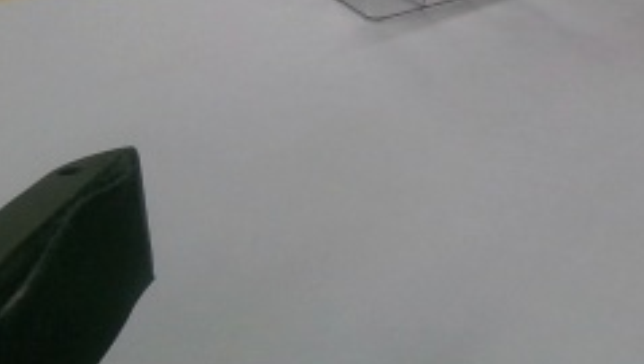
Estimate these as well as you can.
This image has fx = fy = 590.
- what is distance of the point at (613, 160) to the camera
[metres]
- 0.266 metres from the camera.
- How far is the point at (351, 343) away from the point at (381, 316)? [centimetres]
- I get 1.5 centimetres.
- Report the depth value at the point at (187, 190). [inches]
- 9.9 inches, roughly.
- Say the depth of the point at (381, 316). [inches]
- The depth is 8.0 inches.
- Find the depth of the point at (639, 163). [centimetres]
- Approximately 26.3 centimetres.
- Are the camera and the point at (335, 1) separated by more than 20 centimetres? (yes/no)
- Yes.
